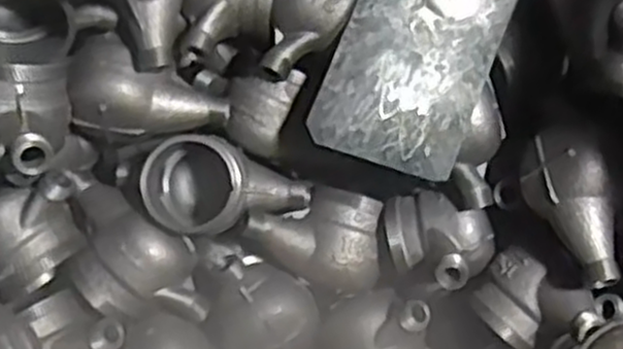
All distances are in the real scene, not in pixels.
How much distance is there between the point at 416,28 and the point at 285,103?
12.6 cm

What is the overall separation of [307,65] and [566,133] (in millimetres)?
215

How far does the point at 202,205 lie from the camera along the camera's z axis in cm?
74.5

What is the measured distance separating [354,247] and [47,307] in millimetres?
253

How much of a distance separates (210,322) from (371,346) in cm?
13.7

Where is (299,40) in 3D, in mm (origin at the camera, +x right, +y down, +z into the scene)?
(-8, -105, 648)

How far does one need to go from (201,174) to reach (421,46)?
239 mm

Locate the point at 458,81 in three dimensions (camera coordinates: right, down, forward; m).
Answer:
(0.109, -0.069, 0.600)

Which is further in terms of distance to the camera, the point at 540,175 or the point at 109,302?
the point at 109,302

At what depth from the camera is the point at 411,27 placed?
0.626m

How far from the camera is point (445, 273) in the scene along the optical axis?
627 mm

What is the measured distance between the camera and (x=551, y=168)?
58.3 centimetres

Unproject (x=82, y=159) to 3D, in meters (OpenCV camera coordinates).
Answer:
(-0.186, -0.013, 0.696)

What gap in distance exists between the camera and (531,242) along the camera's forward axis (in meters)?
0.627

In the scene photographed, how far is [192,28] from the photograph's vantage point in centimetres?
66.1

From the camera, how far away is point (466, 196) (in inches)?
25.16

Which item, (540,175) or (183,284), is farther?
(183,284)

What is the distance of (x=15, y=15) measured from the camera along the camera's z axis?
639mm

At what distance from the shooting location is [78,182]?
70.4 cm

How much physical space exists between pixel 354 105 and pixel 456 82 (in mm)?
78

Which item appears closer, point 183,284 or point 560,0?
point 560,0
